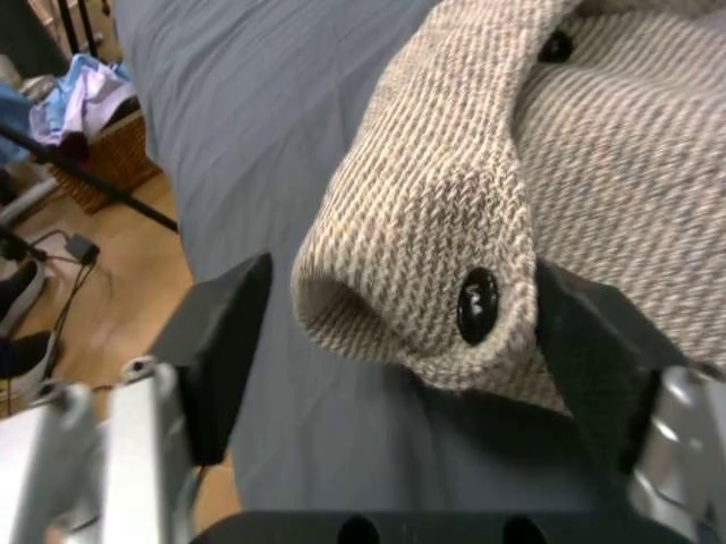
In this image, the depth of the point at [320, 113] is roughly 35.5 centimetres.
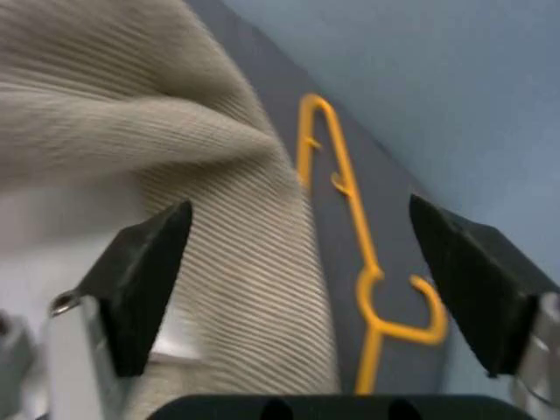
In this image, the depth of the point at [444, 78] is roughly 38.2 centimetres.
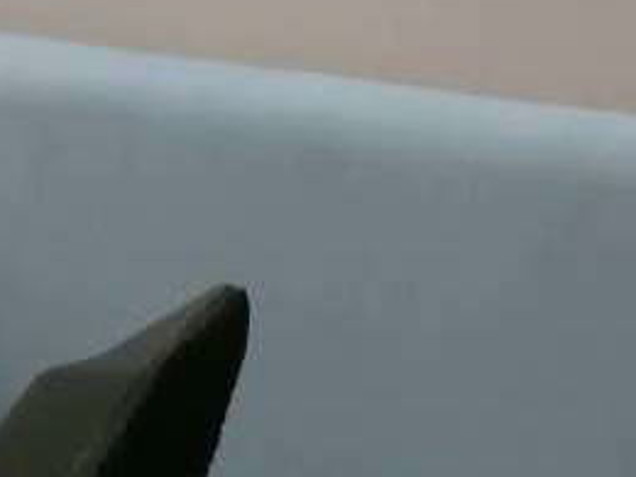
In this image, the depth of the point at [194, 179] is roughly 86.8 centimetres.
